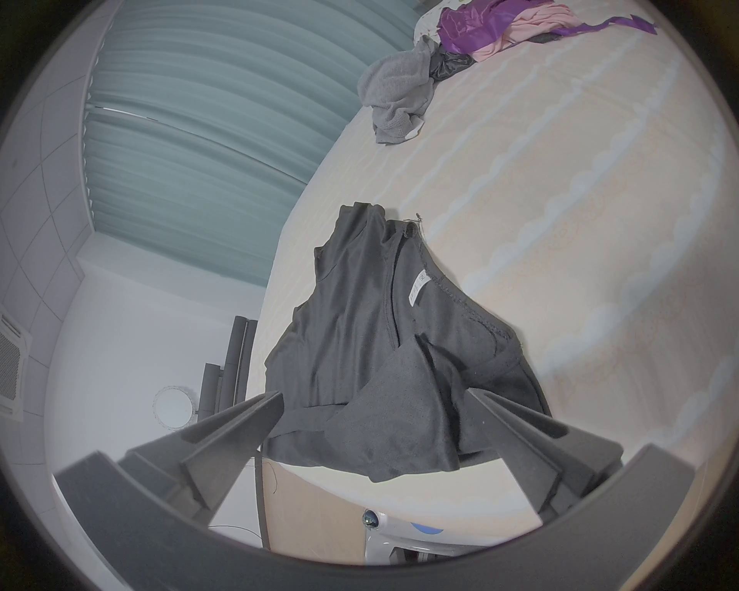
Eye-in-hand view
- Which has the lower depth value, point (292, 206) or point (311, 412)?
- Of the two, point (292, 206) and point (311, 412), the one nearest the camera is point (311, 412).
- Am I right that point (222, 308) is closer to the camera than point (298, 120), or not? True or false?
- False.
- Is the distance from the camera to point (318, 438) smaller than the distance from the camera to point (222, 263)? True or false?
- True.
